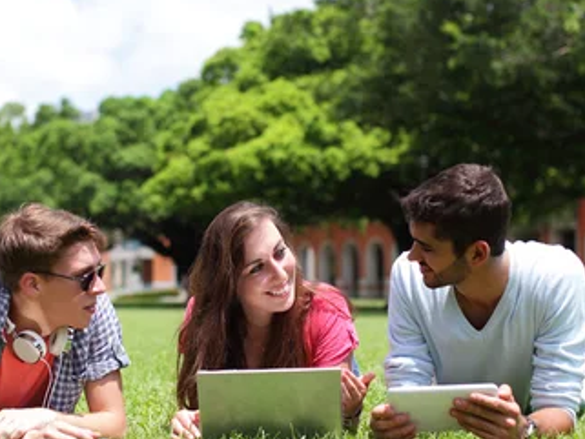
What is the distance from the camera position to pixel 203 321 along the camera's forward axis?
5.08 m

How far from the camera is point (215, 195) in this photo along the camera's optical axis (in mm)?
34945

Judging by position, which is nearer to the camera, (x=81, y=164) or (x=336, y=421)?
(x=336, y=421)

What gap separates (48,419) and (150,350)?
812 cm

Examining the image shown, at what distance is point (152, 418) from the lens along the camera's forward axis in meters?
5.91

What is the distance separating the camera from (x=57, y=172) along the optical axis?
43916 mm

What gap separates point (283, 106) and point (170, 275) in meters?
43.4

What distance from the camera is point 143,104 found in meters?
45.6

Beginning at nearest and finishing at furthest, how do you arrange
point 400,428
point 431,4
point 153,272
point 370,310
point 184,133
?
point 400,428 < point 431,4 < point 370,310 < point 184,133 < point 153,272

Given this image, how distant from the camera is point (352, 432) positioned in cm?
496

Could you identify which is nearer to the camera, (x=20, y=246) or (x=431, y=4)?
(x=20, y=246)

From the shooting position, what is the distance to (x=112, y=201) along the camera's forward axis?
42040 millimetres

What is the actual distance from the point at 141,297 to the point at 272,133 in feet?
88.9

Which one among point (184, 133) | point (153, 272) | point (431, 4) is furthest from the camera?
point (153, 272)

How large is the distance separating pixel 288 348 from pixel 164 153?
120 ft

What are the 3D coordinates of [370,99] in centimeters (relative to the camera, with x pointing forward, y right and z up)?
(2645, 187, 289)

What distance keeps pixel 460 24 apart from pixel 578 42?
11.3ft

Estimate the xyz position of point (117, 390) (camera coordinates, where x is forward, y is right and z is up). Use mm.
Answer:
(4887, -783, -767)

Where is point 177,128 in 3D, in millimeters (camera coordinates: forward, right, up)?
(40686, -4288, 3405)

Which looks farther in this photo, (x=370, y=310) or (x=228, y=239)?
(x=370, y=310)

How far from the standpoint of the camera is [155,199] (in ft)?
126

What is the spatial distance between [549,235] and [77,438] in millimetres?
50724

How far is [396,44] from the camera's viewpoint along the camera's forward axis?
2562cm
